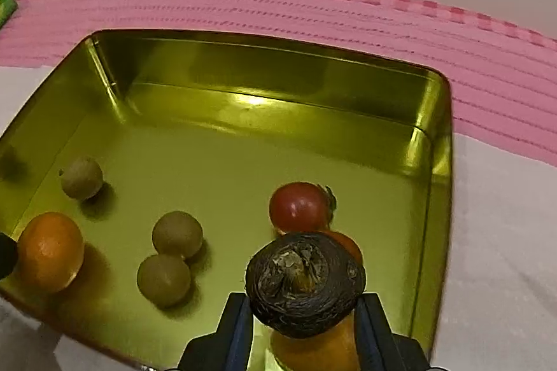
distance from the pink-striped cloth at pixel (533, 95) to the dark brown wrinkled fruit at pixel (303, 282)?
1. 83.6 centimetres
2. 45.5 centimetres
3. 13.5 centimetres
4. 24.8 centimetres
4
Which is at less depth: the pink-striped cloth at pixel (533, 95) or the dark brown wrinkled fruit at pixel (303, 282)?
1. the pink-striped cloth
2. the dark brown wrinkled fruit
2
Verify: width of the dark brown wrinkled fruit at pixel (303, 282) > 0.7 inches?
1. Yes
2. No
1
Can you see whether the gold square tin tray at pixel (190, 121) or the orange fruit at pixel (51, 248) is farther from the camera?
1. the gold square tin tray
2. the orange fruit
1
